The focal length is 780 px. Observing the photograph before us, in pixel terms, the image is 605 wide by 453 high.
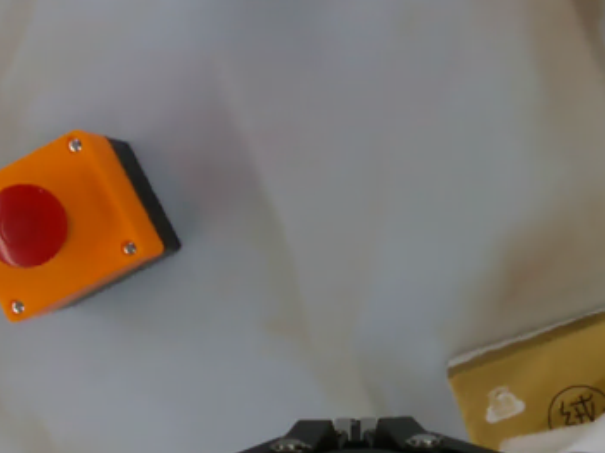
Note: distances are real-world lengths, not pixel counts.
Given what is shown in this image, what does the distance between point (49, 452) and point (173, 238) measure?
0.490ft

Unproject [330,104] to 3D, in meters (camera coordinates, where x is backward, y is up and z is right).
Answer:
(-0.446, 0.070, 0.016)

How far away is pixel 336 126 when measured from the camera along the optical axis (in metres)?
0.446

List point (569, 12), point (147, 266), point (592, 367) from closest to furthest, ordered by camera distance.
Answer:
point (592, 367) → point (569, 12) → point (147, 266)

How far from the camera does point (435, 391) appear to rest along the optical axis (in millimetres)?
440

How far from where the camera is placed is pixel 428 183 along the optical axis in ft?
1.439

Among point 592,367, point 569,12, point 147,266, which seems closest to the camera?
point 592,367

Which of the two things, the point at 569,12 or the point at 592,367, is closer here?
the point at 592,367

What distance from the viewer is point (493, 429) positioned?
0.383 metres

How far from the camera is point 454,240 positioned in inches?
17.20

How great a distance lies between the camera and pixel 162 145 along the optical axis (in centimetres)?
46.1

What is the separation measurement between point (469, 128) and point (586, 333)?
0.131 m

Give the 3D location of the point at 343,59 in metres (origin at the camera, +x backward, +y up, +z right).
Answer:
(-0.444, 0.095, 0.024)

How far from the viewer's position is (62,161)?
0.402 meters

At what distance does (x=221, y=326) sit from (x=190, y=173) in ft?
0.299

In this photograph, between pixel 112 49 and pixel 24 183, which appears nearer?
pixel 24 183

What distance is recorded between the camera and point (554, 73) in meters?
0.427

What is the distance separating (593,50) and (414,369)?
0.205 metres

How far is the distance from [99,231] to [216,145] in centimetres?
9.1

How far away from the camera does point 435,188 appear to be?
43.8 cm

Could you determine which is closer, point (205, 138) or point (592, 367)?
point (592, 367)

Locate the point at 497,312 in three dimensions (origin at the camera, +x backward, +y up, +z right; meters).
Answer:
(-0.434, -0.049, 0.110)

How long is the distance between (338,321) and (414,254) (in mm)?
59
